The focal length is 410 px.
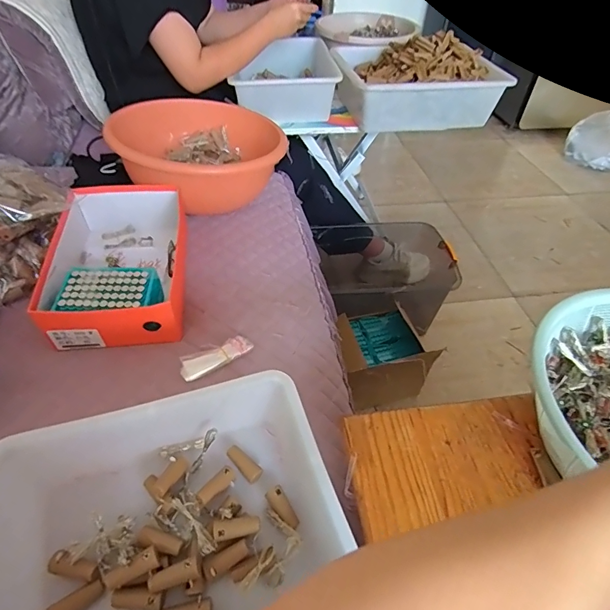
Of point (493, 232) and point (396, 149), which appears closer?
point (493, 232)

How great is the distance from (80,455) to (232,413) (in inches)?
6.89

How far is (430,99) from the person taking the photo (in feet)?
3.25

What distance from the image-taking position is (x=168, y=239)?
797 mm

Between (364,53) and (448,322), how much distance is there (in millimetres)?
833

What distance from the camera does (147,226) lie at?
805 millimetres

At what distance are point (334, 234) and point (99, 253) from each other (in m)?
0.69

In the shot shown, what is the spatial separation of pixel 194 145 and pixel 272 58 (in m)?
0.46

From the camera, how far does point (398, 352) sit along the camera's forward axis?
105.3cm

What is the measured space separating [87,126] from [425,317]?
1.11 m

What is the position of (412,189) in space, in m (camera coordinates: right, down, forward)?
(0.473, -0.509, 1.802)

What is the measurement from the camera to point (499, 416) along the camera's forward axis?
0.50 metres

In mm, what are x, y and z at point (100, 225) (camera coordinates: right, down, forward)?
(-398, -154, 795)

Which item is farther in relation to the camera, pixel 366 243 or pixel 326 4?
pixel 326 4

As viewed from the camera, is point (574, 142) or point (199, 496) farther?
point (574, 142)

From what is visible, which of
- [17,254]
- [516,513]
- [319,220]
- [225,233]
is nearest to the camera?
[516,513]

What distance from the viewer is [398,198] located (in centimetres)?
176.4

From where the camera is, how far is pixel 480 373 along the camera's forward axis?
1.16 metres

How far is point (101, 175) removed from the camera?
36.22 inches

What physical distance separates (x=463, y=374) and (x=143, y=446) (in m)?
0.92

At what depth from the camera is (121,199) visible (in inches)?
30.15

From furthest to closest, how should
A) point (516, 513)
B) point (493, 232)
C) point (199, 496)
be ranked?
point (493, 232) > point (199, 496) > point (516, 513)

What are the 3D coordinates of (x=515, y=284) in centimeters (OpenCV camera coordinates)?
(74.3, -7.1, 144.2)
